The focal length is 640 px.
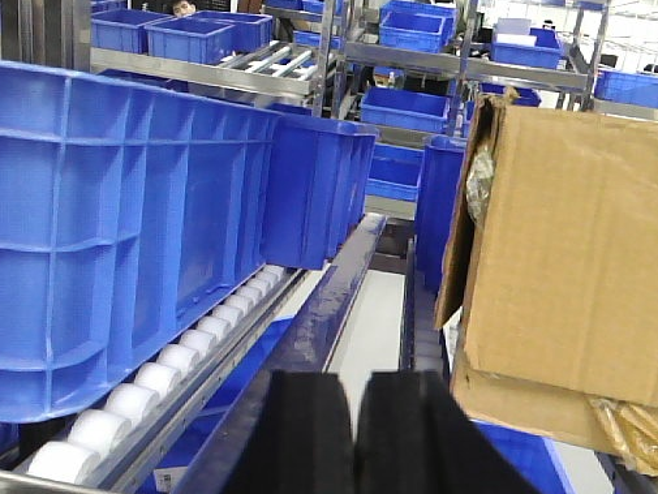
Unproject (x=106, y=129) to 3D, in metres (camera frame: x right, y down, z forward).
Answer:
(-0.105, -0.056, 0.317)

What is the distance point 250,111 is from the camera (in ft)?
1.773

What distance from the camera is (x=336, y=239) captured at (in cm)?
75.1

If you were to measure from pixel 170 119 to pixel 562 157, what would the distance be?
224mm

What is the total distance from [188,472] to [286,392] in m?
0.200

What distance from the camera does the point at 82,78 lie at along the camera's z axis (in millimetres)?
287

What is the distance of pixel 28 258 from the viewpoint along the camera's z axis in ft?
0.992

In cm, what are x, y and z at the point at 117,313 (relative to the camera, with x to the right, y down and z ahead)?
(-11.4, 3.6, 36.0)

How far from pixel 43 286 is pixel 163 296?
4.90 inches

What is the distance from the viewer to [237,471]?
86 mm

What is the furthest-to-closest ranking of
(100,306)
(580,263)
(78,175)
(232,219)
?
(232,219), (580,263), (100,306), (78,175)

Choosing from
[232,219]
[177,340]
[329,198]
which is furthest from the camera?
[329,198]

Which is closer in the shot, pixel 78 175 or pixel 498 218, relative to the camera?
pixel 78 175

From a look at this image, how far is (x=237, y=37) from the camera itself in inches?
112.04

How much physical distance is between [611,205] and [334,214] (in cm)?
40.2

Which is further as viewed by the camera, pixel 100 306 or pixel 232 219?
pixel 232 219

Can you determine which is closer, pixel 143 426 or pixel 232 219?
pixel 143 426

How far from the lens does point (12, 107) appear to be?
285 millimetres

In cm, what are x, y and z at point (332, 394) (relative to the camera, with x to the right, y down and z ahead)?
(0.1, 2.3, 10.1)

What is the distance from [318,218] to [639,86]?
221.3 centimetres

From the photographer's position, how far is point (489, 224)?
37.2 cm

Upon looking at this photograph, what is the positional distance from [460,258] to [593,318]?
0.086 m

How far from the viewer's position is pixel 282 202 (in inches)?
27.25
